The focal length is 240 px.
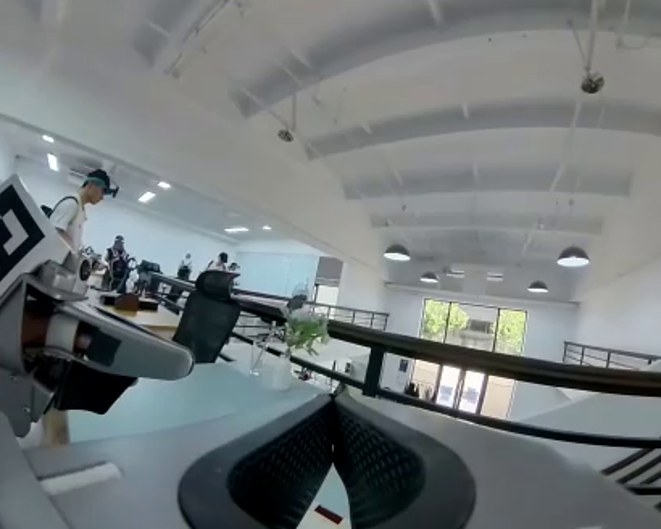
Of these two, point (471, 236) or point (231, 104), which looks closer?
point (231, 104)

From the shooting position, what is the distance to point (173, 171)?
118.06 inches

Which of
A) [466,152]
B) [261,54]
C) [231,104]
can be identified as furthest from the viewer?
[466,152]

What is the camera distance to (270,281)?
19.110 feet

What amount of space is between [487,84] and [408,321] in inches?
213.06

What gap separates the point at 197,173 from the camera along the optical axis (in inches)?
128.32

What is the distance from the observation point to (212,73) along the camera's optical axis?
101.14 inches

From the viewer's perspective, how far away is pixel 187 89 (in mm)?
2763

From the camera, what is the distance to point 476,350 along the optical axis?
727 millimetres

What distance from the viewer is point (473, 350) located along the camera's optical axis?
0.73 metres

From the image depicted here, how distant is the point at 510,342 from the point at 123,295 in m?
7.17

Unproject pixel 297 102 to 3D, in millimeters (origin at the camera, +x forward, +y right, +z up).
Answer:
(3132, -476, 2330)

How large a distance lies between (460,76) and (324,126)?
6.944 feet

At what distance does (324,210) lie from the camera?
5253mm

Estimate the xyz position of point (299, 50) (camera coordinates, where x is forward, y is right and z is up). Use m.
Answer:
(2.338, -0.373, 2.517)

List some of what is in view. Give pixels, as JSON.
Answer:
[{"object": "railing", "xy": [587, 379]}]

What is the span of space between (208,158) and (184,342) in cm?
310.3

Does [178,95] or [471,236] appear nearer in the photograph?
[178,95]
